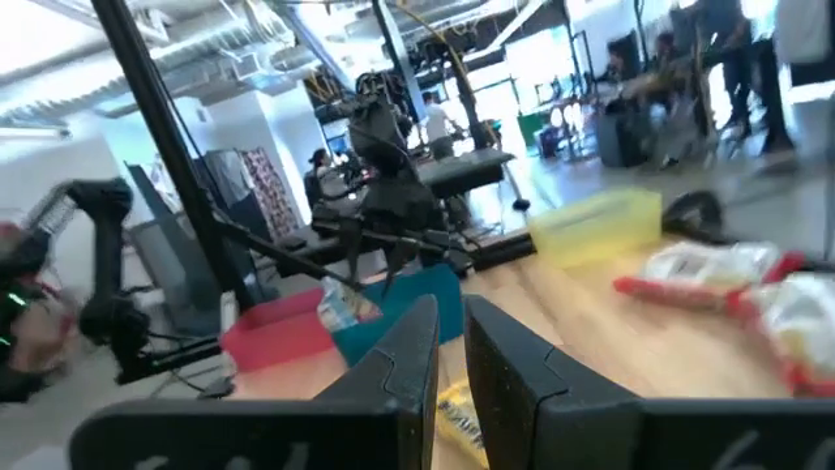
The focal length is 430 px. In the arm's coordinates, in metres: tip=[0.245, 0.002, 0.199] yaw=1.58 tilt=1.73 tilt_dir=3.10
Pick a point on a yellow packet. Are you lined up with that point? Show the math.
Yellow packet: pixel (457, 419)
Going straight down, the gripper lands: below the picture
Error right in the picture ≈ -0.028 m
Error up in the picture ≈ 0.230 m
Picture right, in the arm's axes = (cos(yaw), sin(yaw)) = (cos(1.58), sin(1.58)) = (-0.009, 1.000)
Picture up, in the arm's axes = (-sin(yaw), cos(yaw)) = (-1.000, -0.009)
Move = error right · picture right + error up · picture up = -0.028 · (-0.009, 1.000) + 0.230 · (-1.000, -0.009) = (-0.230, -0.030) m
Goal = tip + move = (0.245, 0.002) + (-0.230, -0.030) = (0.015, -0.028) m
Length of the move = √((-0.230)² + (-0.030)²) = 0.232 m
Lined up (within 0.02 m)? 0.232 ≥ 0.02, so no
